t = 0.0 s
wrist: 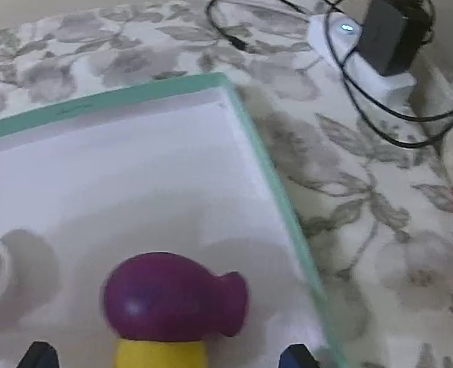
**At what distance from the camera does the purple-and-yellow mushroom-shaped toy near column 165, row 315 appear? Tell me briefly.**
Around 15.2 centimetres.

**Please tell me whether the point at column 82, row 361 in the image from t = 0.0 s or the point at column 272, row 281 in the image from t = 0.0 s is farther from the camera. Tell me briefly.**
I think the point at column 272, row 281 in the image from t = 0.0 s.

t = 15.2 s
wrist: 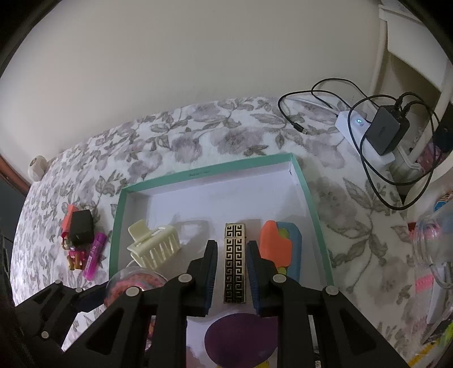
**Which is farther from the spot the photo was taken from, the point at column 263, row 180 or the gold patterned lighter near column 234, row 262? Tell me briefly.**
The point at column 263, row 180 is the farther one.

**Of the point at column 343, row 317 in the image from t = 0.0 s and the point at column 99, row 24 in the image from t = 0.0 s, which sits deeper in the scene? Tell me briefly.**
The point at column 99, row 24 in the image from t = 0.0 s is farther.

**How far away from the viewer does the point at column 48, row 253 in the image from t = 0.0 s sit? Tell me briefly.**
It's roughly 22.4 centimetres from the lens.

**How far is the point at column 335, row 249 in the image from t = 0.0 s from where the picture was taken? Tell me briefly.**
24.4 centimetres, roughly.

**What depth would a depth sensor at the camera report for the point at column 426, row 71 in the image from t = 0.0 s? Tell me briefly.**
Its depth is about 38.3 centimetres.

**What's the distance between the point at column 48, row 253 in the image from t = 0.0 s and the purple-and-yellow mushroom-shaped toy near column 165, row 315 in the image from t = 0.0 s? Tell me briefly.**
Somewhere around 11.4 centimetres.

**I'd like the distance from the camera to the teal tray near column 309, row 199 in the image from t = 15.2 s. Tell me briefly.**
Approximately 16.9 centimetres.

